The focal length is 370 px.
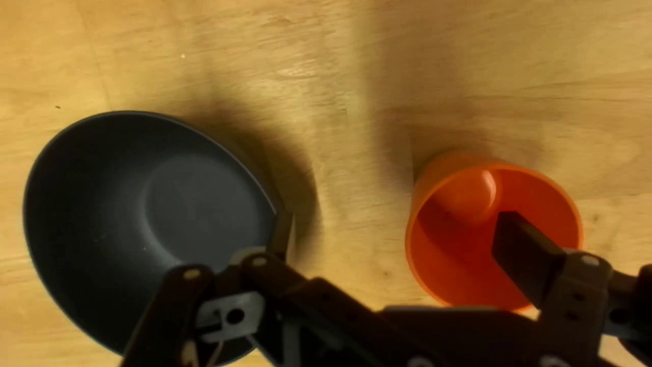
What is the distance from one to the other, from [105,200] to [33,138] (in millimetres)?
86

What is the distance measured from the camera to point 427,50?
235 mm

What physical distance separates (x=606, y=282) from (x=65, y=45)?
0.34 metres

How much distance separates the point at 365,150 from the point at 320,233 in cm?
7.1

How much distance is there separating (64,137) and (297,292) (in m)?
0.20

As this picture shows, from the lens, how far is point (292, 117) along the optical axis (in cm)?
26.0

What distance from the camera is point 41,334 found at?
36.2 cm

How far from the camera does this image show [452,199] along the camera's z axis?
252 mm

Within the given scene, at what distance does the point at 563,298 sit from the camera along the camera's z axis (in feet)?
0.30

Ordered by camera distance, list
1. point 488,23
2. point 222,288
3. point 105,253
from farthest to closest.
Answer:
point 105,253 → point 488,23 → point 222,288

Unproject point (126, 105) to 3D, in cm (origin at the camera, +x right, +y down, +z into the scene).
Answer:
(-14.8, -5.9, 27.7)

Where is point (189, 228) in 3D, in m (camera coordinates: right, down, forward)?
(-0.109, 0.034, 0.295)

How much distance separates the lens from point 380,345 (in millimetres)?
73

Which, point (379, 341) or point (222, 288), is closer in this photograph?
point (379, 341)

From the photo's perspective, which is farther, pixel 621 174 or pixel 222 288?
pixel 621 174

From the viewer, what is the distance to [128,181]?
0.28m

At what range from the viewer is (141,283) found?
11.59 inches

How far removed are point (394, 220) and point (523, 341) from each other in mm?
193

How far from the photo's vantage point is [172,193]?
0.949 ft

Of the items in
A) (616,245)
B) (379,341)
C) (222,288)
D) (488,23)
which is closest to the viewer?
(379,341)

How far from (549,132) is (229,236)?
235 millimetres

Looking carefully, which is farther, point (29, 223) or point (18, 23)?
point (18, 23)

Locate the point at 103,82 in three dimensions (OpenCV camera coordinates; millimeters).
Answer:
(-164, -75, 275)
